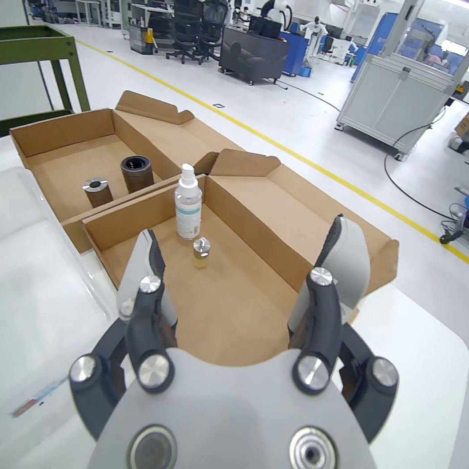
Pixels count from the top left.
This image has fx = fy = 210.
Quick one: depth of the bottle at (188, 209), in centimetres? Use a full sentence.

In this image, the depth of the bottle at (188, 209) is roughly 31.8 centimetres.

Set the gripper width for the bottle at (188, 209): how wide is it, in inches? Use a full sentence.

The bottle at (188, 209) measures 1.5 inches across.

